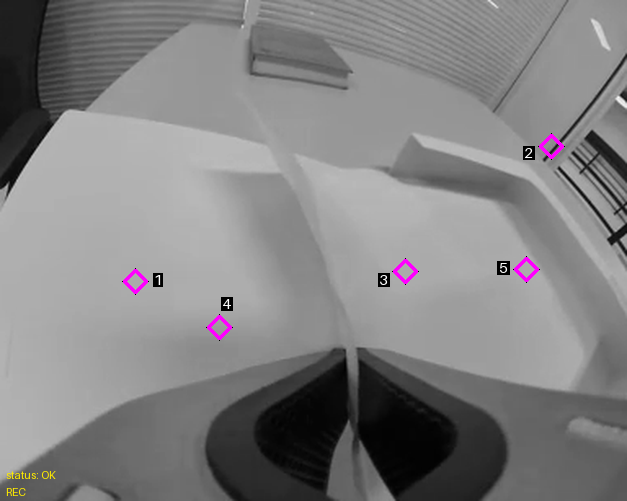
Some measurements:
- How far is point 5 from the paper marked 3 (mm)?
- 173 mm
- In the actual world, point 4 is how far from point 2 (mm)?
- 2082 mm
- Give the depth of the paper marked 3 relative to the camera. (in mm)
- 182 mm
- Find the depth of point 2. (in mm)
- 1130 mm
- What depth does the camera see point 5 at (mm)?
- 219 mm
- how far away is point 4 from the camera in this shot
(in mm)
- 126 mm
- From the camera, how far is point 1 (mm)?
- 121 mm
